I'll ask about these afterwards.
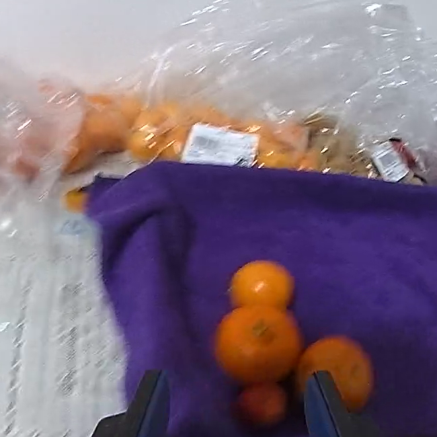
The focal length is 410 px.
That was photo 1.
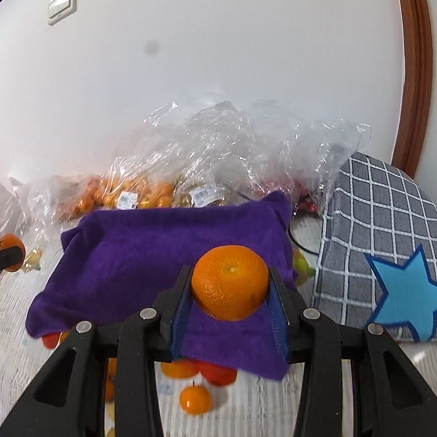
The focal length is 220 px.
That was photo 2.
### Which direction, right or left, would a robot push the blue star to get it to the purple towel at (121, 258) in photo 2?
Left

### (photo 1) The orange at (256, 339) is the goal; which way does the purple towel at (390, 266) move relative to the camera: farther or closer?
Closer

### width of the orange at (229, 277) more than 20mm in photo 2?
Yes

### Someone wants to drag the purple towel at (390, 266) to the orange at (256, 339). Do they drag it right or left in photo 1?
Left

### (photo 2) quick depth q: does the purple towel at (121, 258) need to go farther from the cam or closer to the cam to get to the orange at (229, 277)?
Closer

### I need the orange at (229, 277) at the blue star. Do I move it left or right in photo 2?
Right

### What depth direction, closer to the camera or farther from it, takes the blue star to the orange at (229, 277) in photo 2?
Closer

